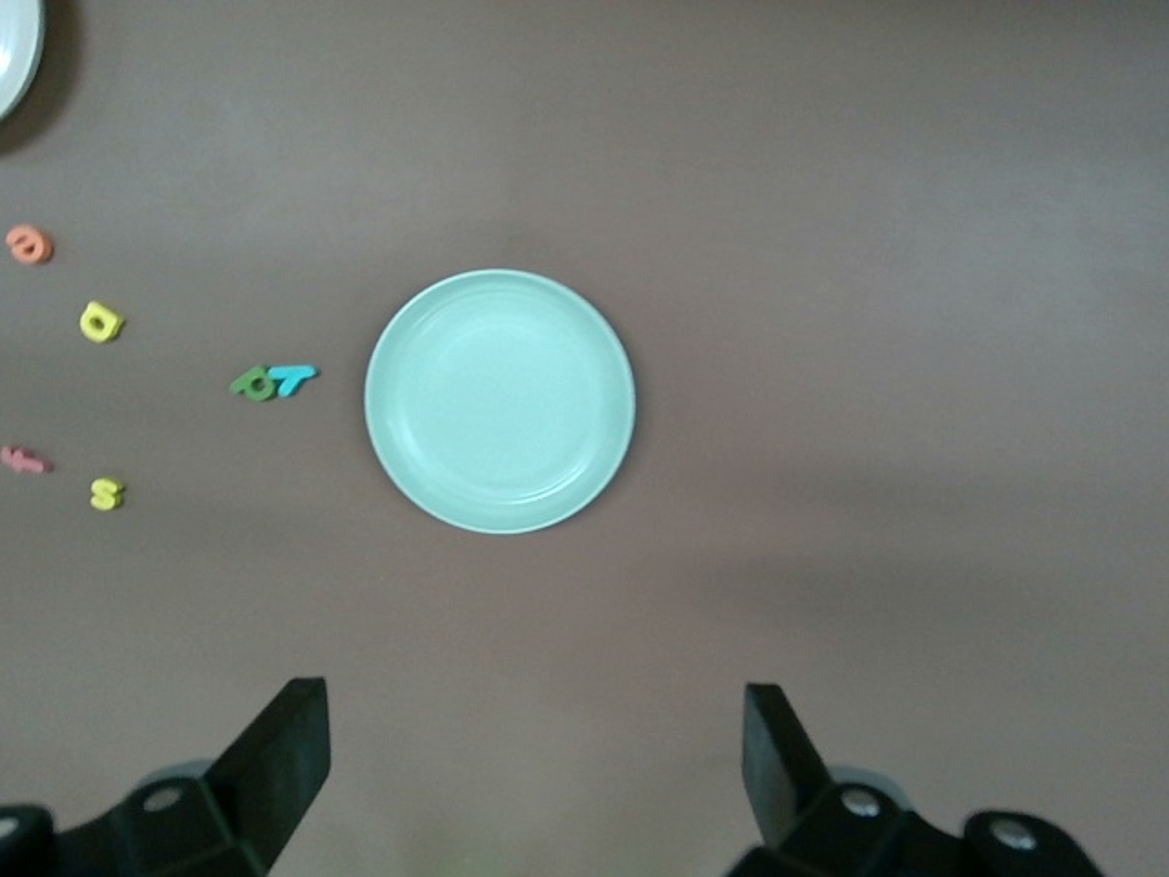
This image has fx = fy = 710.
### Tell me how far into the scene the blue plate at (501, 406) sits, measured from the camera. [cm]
54.4 cm

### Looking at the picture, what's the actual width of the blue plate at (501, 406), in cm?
19.9 cm

